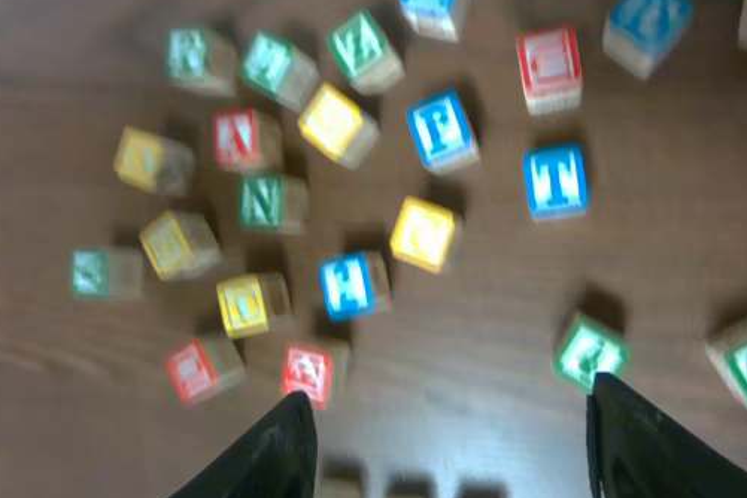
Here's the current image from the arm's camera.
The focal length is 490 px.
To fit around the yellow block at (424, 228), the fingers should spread 0.031 m.
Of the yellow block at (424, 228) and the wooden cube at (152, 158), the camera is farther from the wooden cube.
